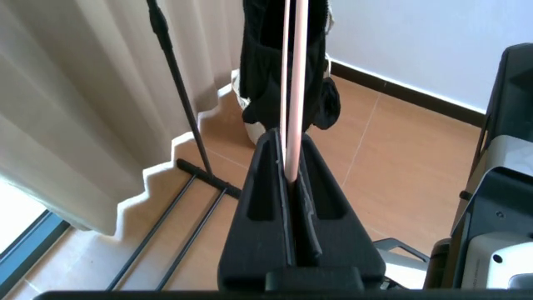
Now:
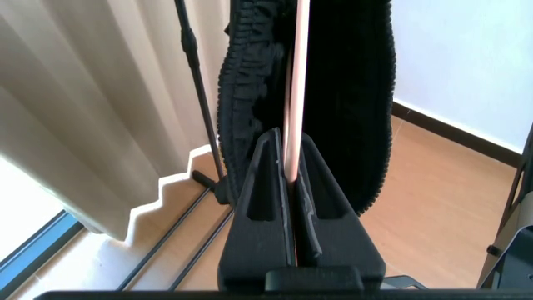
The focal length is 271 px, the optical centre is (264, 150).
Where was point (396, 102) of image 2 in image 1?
[373, 76]
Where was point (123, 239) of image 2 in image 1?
[112, 234]
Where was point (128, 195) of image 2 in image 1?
[114, 190]
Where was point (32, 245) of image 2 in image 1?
[16, 249]
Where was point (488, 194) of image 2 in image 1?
[463, 157]
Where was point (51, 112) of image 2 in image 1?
[18, 108]
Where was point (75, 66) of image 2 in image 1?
[39, 57]
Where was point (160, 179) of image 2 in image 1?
[144, 171]
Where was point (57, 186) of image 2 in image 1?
[36, 185]
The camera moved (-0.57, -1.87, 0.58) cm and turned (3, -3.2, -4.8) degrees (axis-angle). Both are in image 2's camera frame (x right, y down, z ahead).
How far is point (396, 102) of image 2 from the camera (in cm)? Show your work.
In image 1: (373, 76)
Lens distortion: small
Without the rotation = (373, 76) rotated by (-3, 3.2, 4.8) degrees = (395, 99)
Parallax in y = 99 − 102 = -3 px, too small to triangulate
Depth by eye ≈ 153.6 cm
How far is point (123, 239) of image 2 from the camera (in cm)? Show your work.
In image 1: (112, 234)
Lens distortion: small
Without the rotation = (112, 234) rotated by (-3, 3.2, 4.8) degrees = (122, 235)
Parallax in y = 235 − 239 = -4 px, too small to triangulate
Depth by eye ≈ 118.9 cm
